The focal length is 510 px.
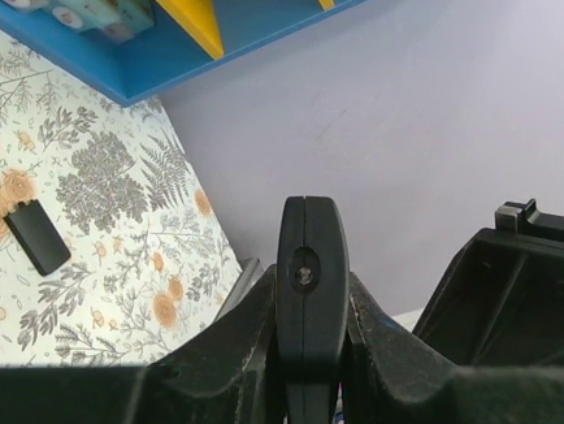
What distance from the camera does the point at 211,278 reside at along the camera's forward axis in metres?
0.687

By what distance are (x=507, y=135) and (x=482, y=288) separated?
0.596 metres

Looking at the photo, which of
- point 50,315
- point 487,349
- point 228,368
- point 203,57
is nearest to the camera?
point 228,368

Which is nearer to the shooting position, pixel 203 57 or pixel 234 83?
pixel 203 57

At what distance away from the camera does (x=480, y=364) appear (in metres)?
0.164

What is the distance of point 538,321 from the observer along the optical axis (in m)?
0.169

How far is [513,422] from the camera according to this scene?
0.101 ft

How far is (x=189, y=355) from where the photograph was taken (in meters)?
0.083

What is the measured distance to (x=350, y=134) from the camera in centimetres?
74.8

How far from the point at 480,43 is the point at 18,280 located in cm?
61.1

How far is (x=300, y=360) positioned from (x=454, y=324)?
11.2 centimetres

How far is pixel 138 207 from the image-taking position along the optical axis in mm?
582

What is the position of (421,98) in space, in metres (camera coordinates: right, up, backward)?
(0.199, 0.161, -0.713)

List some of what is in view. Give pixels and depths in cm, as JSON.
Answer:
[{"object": "remote control", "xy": [309, 277], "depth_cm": 9.2}]

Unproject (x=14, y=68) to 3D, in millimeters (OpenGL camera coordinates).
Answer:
(-239, 129, -472)

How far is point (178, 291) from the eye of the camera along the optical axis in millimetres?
602

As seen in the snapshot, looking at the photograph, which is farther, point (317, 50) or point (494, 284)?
point (317, 50)

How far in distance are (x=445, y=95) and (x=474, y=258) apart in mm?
566
